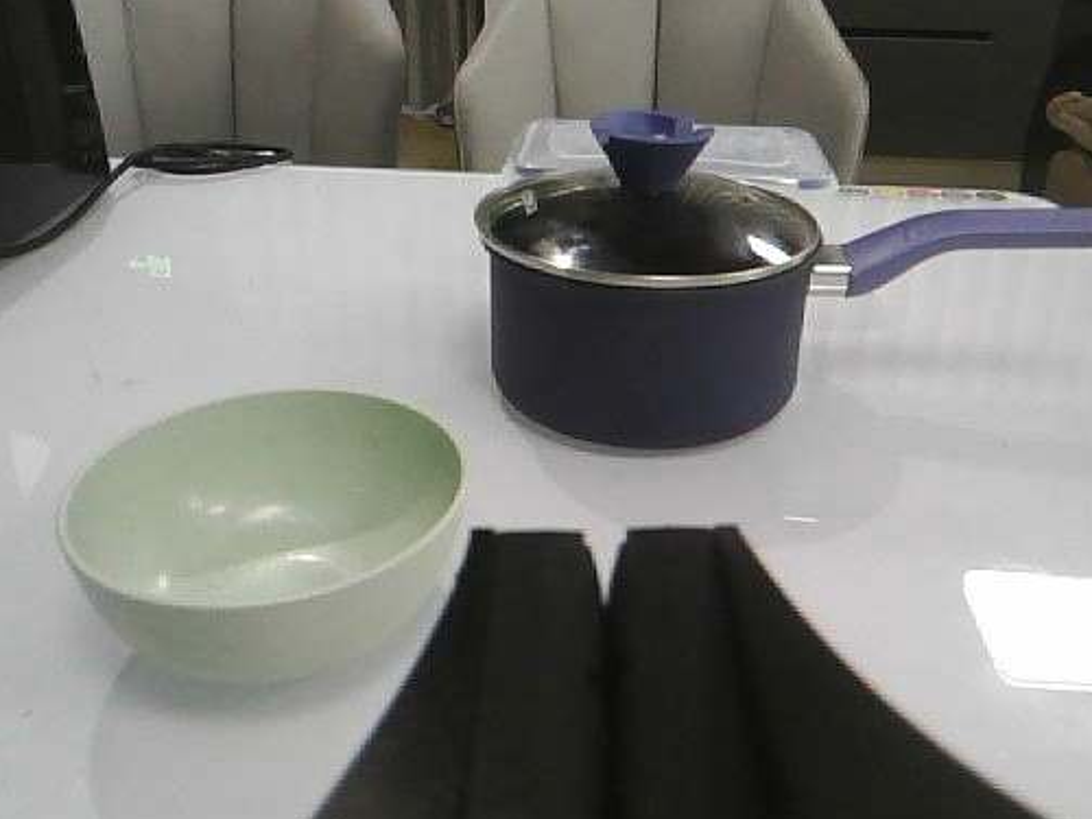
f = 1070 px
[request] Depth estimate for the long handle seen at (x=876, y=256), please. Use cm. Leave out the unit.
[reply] 53.2
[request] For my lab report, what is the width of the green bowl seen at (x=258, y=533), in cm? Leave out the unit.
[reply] 12.4
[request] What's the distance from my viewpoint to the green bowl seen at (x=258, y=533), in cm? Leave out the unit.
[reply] 43.8
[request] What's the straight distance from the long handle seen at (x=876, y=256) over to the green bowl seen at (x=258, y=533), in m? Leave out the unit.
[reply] 0.315
